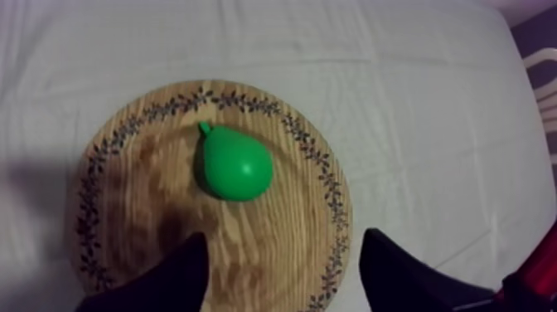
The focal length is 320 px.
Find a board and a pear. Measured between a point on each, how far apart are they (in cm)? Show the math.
Board: pixel (273, 241), depth ≈ 35.4 cm
Pear: pixel (234, 163), depth ≈ 31.3 cm
Offset across the image ≈ 9.6 cm
Depth offset = 35.4 - 31.3 = 4.1 cm
Distance = √(offset across the image² + depth offset²) = √(9.6² + 4.1²) = 10.4 cm
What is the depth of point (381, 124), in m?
0.450
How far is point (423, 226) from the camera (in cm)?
45.1
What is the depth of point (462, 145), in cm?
52.5
